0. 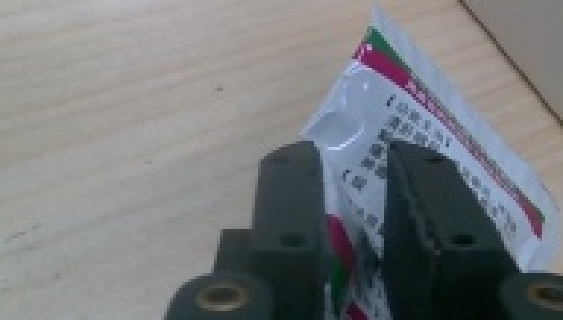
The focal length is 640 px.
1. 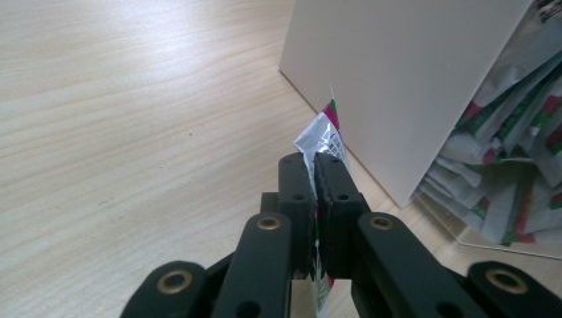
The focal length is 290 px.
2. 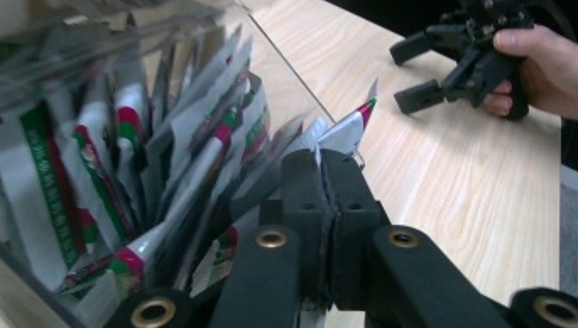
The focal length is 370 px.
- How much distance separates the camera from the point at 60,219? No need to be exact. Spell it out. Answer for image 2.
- Twelve centimetres
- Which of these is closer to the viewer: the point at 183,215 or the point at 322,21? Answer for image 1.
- The point at 183,215
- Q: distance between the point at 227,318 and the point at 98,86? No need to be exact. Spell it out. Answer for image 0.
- Nine centimetres
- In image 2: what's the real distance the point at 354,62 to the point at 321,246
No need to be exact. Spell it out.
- Thirty-six centimetres
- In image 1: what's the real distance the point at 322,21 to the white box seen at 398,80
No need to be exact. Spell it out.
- Five centimetres
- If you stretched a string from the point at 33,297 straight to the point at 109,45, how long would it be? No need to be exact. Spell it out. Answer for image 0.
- Six centimetres
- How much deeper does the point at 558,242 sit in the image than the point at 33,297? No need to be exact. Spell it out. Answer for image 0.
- Three centimetres
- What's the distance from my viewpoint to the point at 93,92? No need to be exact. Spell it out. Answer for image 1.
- Sixteen centimetres
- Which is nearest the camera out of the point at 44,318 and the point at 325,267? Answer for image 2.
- The point at 325,267
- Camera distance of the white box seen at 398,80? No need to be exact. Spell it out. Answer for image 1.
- Thirteen centimetres
